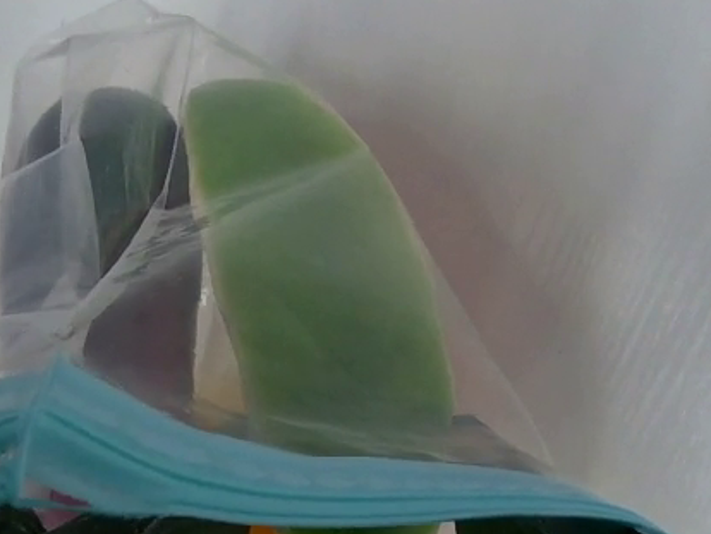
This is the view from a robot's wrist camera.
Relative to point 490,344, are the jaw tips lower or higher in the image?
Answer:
In the image, the jaw tips appear lower than point 490,344.
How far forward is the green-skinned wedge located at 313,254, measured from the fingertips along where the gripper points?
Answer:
Looks like 1.6 cm.
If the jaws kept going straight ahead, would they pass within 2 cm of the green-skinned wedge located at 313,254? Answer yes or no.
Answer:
No
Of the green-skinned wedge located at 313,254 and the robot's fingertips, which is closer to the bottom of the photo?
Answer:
The robot's fingertips are nearer the bottom of the photo than the green-skinned wedge located at 313,254.
